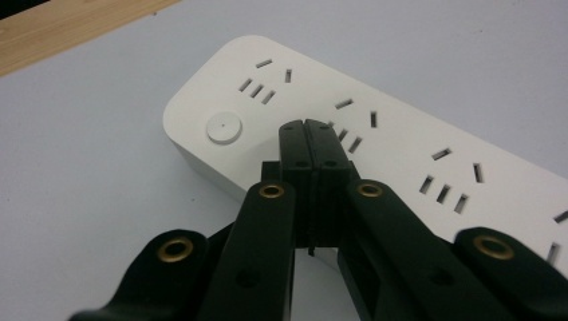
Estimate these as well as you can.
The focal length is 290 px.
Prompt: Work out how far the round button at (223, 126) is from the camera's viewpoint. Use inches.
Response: 5in

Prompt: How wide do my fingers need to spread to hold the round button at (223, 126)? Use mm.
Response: 14mm

